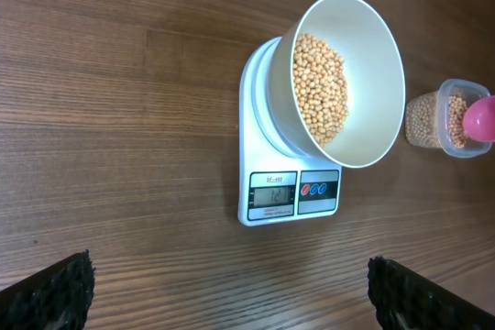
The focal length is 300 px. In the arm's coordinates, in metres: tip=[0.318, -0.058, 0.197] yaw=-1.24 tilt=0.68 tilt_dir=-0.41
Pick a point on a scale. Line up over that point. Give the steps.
Scale: at (289, 180)
Going straight down, the gripper lands at: (130, 206)
Offset right in the picture ≈ 0.175 m
Offset up in the picture ≈ 0.024 m
Picture right, in the arm's axes = (cos(yaw), sin(yaw)) = (cos(-1.24), sin(-1.24)) = (0.325, -0.946)
Picture up, in the arm's axes = (-sin(yaw), cos(yaw)) = (0.946, 0.325)
Move = offset right × picture right + offset up × picture up = 0.175 × (0.325, -0.946) + 0.024 × (0.946, 0.325) = (0.080, -0.158) m
Goal = tip + move = (0.318, -0.058) + (0.080, -0.158) = (0.398, -0.216) m
Length of the move = √(0.080² + (-0.158)²) = 0.177 m
Lined up already (within 0.02 m)? 0.177 ≥ 0.02, so no
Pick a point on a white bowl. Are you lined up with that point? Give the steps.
White bowl: at (344, 22)
Going straight down, the gripper lands at: (130, 206)
Offset right in the picture ≈ 0.203 m
Offset up in the picture ≈ 0.195 m
Picture right, in the arm's axes = (cos(yaw), sin(yaw)) = (cos(-1.24), sin(-1.24)) = (0.325, -0.946)
Picture up, in the arm's axes = (-sin(yaw), cos(yaw)) = (0.946, 0.325)
Move = offset right × picture right + offset up × picture up = 0.203 × (0.325, -0.946) + 0.195 × (0.946, 0.325) = (0.250, -0.129) m
Goal = tip + move = (0.318, -0.058) + (0.250, -0.129) = (0.568, -0.187) m
Length of the move = √(0.250² + (-0.129)²) = 0.281 m
Lined up (within 0.02 m)? 0.281 ≥ 0.02, so no
